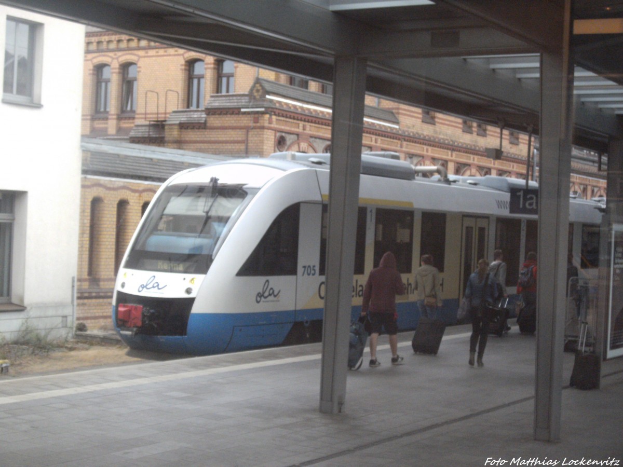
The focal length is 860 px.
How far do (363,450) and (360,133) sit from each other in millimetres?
3092

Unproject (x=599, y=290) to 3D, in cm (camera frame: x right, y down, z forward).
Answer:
(243, 48, 728)

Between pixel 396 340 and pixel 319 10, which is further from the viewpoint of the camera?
pixel 396 340

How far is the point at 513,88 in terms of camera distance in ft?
30.3

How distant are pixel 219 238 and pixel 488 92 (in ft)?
15.9

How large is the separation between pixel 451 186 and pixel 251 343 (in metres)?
4.87

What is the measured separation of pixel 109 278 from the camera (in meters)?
19.2

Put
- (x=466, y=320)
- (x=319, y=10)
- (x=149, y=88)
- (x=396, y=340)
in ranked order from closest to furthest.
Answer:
1. (x=319, y=10)
2. (x=396, y=340)
3. (x=466, y=320)
4. (x=149, y=88)

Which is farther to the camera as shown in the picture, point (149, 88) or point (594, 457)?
point (149, 88)

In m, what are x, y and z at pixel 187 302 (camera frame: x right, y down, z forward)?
(-1.78, 0.99, 12.37)

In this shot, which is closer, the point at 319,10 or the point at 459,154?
the point at 319,10

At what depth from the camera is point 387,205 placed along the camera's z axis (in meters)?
13.9

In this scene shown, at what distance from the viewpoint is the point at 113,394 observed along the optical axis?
29.6ft

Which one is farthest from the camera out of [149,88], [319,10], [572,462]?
[149,88]

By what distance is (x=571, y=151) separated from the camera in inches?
286

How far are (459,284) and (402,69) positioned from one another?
5.52 meters

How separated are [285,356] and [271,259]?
167 cm

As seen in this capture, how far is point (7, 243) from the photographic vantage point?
15.2 metres

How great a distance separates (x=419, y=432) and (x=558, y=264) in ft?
6.29

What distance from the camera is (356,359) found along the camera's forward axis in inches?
430

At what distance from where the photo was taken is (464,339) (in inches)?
534

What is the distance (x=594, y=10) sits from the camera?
6.64 metres

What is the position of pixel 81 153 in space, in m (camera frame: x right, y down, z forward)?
(-4.39, -1.52, 16.48)
